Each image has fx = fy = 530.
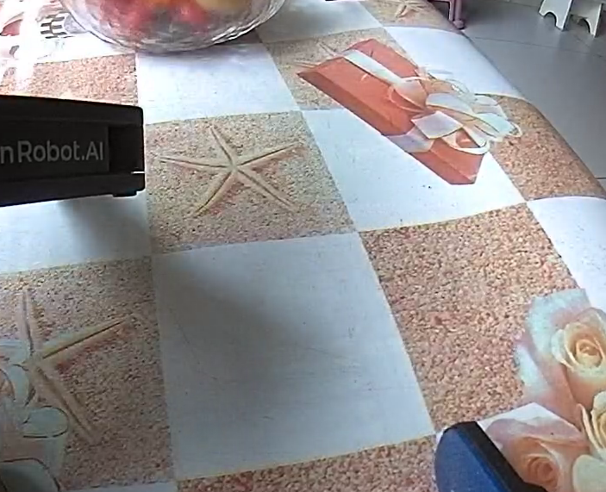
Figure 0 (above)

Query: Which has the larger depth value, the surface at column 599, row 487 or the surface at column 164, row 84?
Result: the surface at column 164, row 84
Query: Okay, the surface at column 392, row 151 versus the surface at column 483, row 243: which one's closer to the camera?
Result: the surface at column 483, row 243
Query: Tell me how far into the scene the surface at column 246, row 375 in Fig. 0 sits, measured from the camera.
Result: 12.5 cm
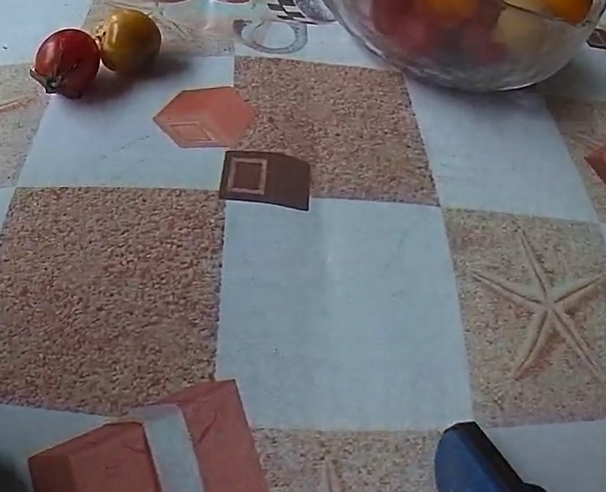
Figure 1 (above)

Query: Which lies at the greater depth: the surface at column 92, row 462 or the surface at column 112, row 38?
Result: the surface at column 112, row 38
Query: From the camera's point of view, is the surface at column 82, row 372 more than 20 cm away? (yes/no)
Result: no
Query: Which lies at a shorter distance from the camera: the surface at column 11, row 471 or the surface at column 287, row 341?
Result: the surface at column 11, row 471
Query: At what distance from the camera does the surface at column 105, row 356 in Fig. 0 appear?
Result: 12.3 cm
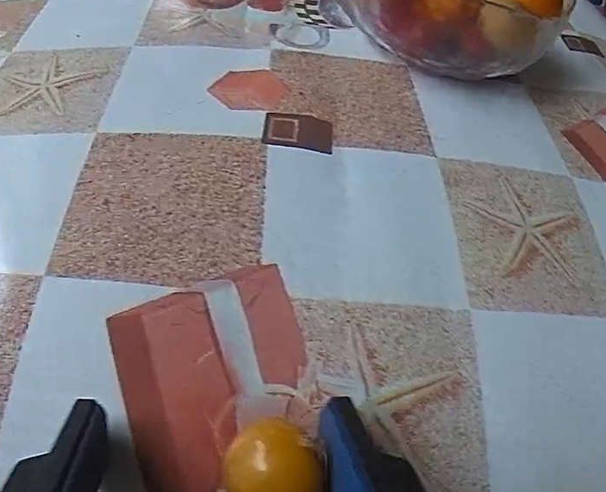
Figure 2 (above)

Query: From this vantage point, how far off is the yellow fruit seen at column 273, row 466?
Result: 10.1 cm
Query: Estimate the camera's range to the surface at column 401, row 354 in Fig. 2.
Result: 14.3 cm
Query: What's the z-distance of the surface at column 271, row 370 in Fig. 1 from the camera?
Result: 12.2 cm
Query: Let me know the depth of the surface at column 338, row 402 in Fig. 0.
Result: 12.3 cm
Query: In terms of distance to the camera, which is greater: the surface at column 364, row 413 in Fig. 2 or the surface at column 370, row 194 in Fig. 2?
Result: the surface at column 370, row 194 in Fig. 2
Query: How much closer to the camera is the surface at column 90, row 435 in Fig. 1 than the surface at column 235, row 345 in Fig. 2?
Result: 3.2 cm
